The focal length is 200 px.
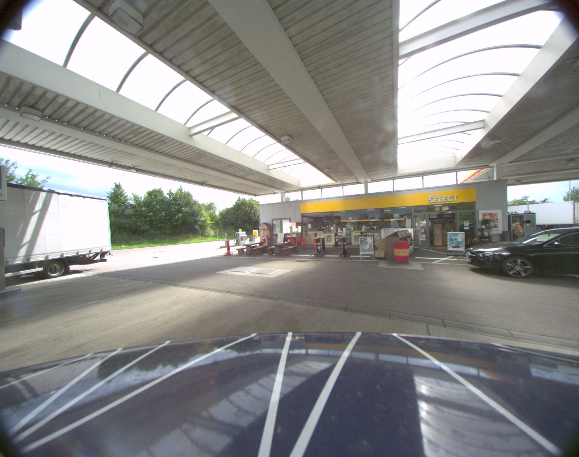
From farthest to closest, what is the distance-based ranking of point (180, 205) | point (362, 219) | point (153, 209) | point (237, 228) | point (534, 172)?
point (237, 228), point (180, 205), point (153, 209), point (362, 219), point (534, 172)

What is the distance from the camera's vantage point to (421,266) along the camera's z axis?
865cm

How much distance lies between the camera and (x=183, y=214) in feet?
100.0

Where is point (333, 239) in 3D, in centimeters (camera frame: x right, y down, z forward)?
(342, 68, 1629)

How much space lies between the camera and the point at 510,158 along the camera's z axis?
10178mm

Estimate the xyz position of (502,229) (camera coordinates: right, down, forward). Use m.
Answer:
(11.97, -0.10, 11.49)

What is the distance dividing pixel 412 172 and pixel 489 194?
425 centimetres

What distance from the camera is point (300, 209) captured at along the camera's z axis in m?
17.4

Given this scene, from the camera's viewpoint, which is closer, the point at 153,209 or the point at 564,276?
the point at 564,276

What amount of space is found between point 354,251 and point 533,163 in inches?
421

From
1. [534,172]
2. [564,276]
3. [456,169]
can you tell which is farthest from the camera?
[534,172]

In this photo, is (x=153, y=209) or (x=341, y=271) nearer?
(x=341, y=271)

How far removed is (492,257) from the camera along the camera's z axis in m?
6.28

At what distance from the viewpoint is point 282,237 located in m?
17.5

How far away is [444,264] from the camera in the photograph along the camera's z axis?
8892 millimetres

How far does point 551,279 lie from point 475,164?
8.20 m

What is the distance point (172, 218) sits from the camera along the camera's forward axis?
31098mm

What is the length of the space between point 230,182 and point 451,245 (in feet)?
44.0

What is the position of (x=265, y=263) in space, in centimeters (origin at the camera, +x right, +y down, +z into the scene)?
(-137, 177, 1109)

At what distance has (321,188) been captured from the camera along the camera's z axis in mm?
16946

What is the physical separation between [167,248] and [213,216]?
17.1 metres

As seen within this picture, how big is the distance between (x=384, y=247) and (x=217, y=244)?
22193 millimetres

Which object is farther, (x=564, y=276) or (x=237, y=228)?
(x=237, y=228)
